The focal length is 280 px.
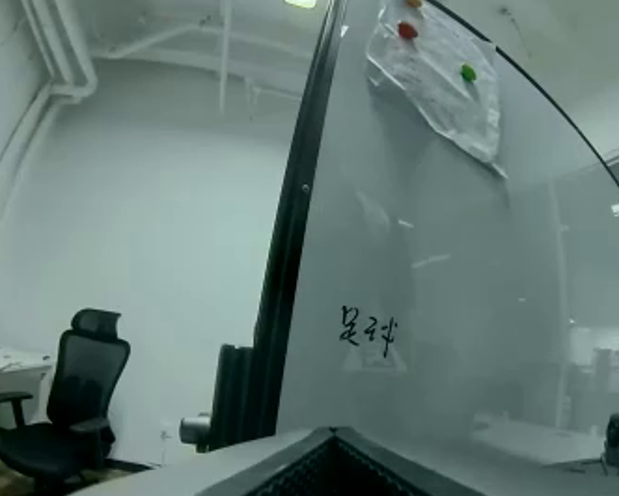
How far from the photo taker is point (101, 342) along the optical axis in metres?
1.353

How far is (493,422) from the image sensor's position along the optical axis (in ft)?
0.685

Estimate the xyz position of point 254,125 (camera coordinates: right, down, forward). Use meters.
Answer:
(-0.494, -1.093, 2.463)

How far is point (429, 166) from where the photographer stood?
254 millimetres

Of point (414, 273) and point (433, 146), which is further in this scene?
point (433, 146)

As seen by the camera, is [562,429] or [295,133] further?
[562,429]

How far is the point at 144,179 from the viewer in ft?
6.699

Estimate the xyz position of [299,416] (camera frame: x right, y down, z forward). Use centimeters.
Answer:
(-0.8, 10.7, 16.0)

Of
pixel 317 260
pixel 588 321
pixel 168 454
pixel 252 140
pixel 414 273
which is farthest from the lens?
pixel 252 140

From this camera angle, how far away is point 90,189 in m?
1.882

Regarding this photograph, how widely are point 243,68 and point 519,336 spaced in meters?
2.806

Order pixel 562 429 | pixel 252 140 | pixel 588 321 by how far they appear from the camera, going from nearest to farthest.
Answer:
pixel 562 429, pixel 588 321, pixel 252 140

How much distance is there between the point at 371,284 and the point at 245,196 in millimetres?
2185

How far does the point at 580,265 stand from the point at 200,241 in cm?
213.1

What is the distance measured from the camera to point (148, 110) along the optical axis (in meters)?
2.181

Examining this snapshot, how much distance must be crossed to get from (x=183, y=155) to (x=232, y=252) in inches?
35.34

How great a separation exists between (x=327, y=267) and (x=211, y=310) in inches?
76.91

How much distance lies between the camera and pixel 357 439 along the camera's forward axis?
8.6 centimetres

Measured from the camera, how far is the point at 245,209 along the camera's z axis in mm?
2235

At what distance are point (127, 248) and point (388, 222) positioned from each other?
7.069 ft

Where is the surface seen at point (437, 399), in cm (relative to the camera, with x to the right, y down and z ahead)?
(10.4, 12.3, 19.5)

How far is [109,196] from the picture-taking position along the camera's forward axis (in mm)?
1923

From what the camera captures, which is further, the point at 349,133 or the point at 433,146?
the point at 433,146
